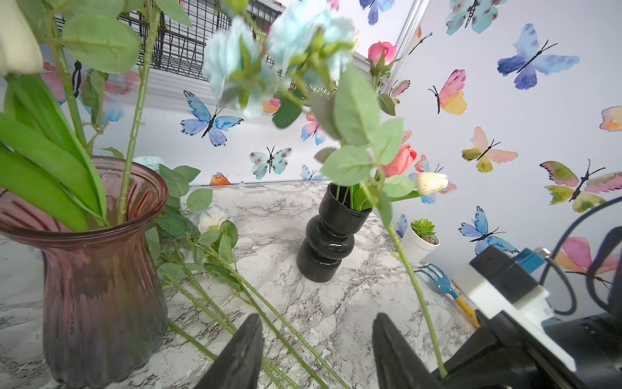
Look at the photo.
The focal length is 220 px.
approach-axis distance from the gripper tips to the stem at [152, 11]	18 centimeters
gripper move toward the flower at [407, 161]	Right: 11 centimeters, up: 1 centimeter and forward: 18 centimeters
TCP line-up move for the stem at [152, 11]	Left: 14 centimeters and up: 14 centimeters
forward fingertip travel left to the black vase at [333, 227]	26 centimeters
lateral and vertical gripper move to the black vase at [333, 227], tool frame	Right: 4 centimeters and down: 13 centimeters
